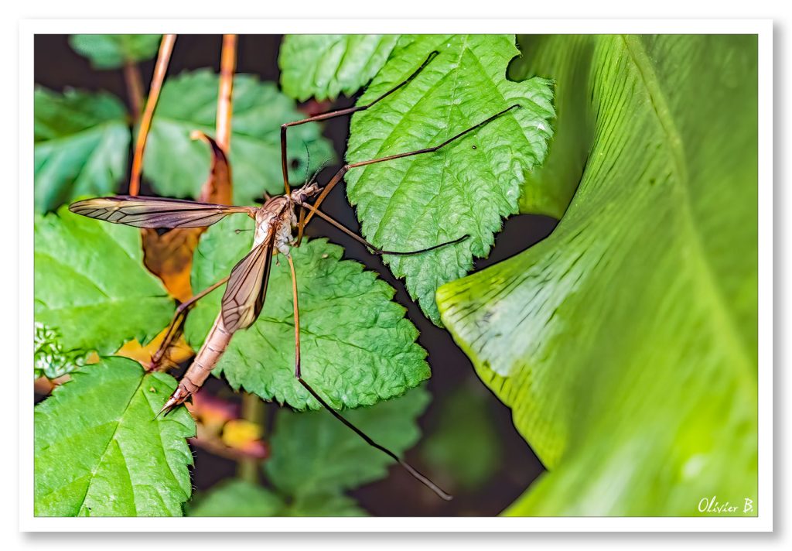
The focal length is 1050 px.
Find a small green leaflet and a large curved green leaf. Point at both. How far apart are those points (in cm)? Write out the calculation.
Small green leaflet: at (448, 170), depth ≈ 9.8 cm
Large curved green leaf: at (635, 285), depth ≈ 9.0 cm
Offset in the image plane ≈ 1.9 cm
Depth offset = 9.8 - 9.0 = 0.8 cm
Straight-line distance = sqrt(offset in the image plane^2 + depth offset^2) = sqrt(1.9^2 + 0.8^2) = 2.1 cm
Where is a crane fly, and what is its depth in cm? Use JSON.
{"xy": [259, 254], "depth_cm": 10.1}
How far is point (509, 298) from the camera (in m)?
0.094
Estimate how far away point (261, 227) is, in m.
0.104
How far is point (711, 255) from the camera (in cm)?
8.7
